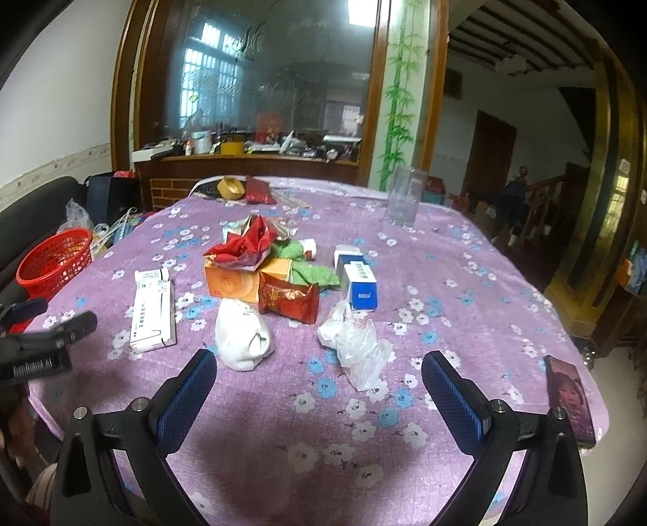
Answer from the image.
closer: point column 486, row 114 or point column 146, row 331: point column 146, row 331
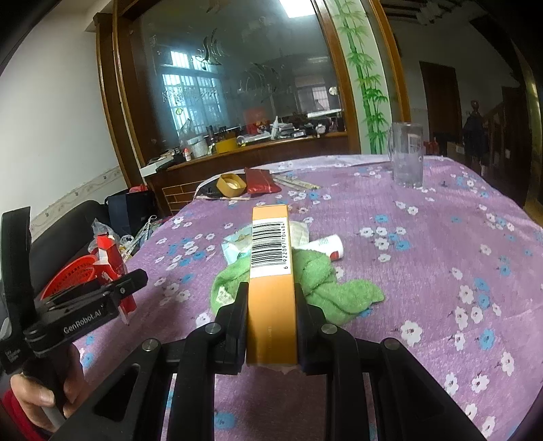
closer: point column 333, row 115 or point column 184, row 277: point column 184, row 277
